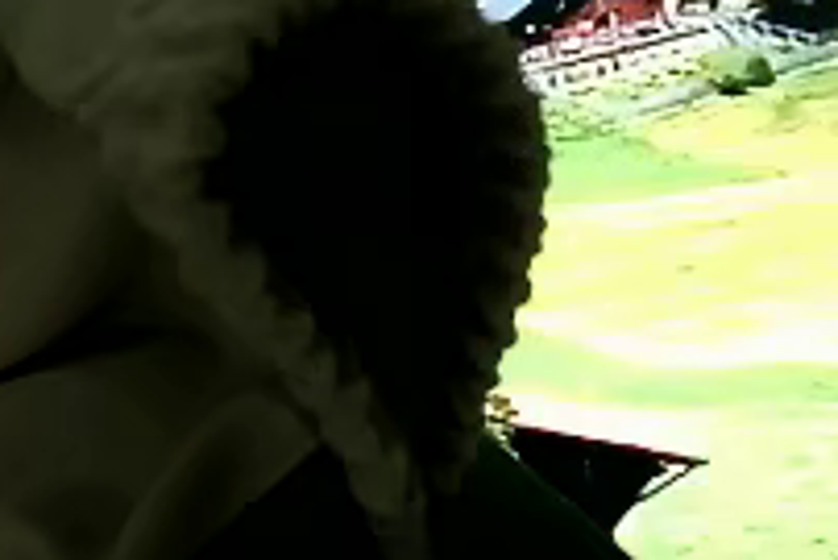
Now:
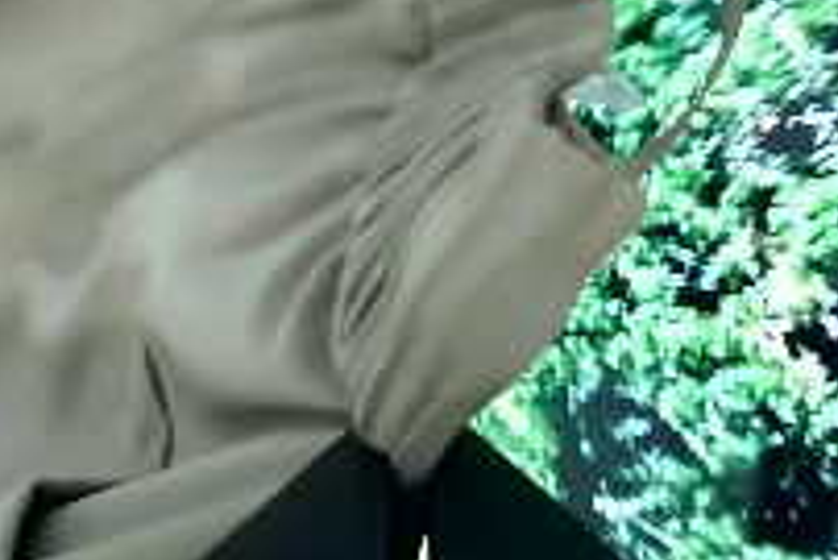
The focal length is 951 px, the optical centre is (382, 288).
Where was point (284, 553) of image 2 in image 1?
on the gripper
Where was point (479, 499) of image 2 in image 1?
on the gripper
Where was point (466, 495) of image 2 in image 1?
on the gripper
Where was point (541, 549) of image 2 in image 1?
on the gripper
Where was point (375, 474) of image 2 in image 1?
on the gripper
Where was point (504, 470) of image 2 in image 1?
on the gripper
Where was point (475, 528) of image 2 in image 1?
on the gripper
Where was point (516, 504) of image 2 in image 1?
on the gripper
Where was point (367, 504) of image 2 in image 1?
on the gripper
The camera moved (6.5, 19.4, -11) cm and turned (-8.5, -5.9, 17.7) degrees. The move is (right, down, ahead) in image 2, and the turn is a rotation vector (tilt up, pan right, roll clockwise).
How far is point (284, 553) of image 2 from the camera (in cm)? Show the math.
Same point in image 1: it moves with the camera, so can't triangulate
Estimated depth ≈ 10.5 cm
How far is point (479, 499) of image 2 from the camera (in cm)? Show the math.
Same point in image 1: it moves with the camera, so can't triangulate
Estimated depth ≈ 12.4 cm
